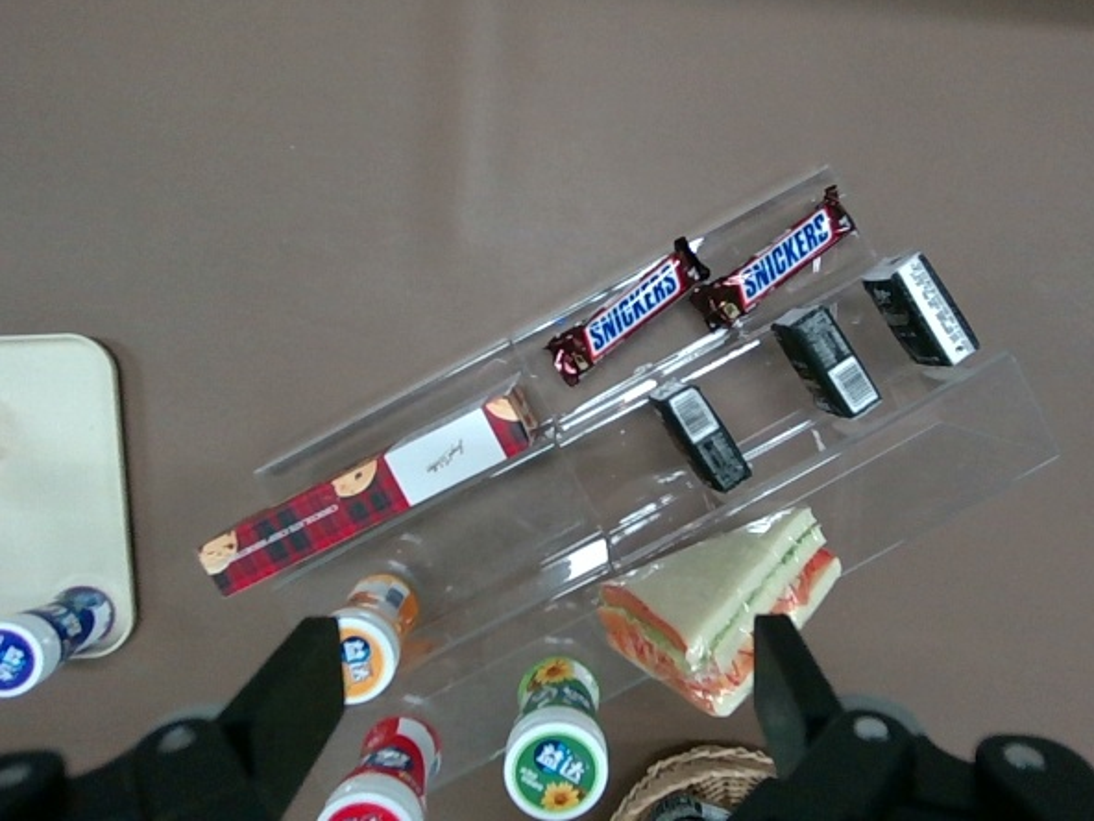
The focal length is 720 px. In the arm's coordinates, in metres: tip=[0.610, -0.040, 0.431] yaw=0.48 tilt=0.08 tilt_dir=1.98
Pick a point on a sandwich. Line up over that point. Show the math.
Sandwich: at (679, 616)
Spot straight below the gripper: (588, 418)
Error right in the picture: about 0.050 m
Error up in the picture: about -0.084 m
Picture right, in the arm's axes = (cos(yaw), sin(yaw)) = (cos(0.48), sin(0.48)) = (0.887, 0.462)
Picture up, in the arm's axes = (-sin(yaw), cos(yaw)) = (-0.462, 0.887)
Move = error right * picture right + error up * picture up = 0.050 * (0.887, 0.462) + (-0.084) * (-0.462, 0.887) = (0.083, -0.051) m
Goal = tip + move = (0.610, -0.040) + (0.083, -0.051) = (0.693, -0.091) m
Distance to move = sqrt(0.083^2 + (-0.051)^2) = 0.097 m
Already lined up (within 0.02 m)? 0.097 >= 0.02, so no
